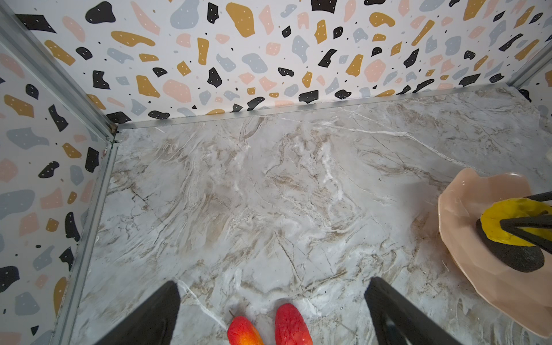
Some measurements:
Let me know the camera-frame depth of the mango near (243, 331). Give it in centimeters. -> 26.6 centimeters.
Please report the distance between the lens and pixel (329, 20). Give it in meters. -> 0.389 meters.
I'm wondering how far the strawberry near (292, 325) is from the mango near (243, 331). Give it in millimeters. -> 69 millimeters.
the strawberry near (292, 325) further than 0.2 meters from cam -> Yes.
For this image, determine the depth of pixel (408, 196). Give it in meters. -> 0.402 meters.
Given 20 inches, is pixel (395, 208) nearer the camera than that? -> Yes.
